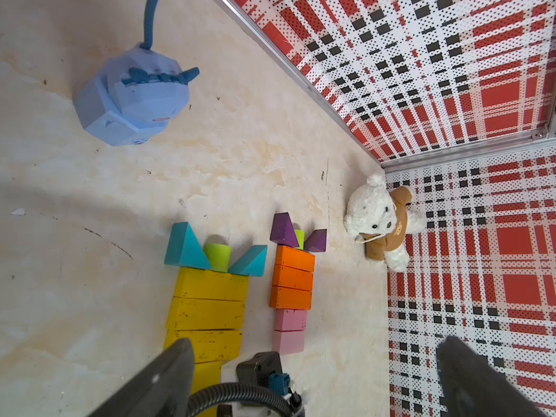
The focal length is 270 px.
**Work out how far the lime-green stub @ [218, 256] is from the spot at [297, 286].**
16.1cm

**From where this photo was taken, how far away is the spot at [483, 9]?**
37.6cm

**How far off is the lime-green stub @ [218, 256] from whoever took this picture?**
33.9cm

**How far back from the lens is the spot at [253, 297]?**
39.1cm

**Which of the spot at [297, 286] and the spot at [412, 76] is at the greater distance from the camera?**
the spot at [412, 76]

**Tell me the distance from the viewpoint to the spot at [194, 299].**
31.3cm

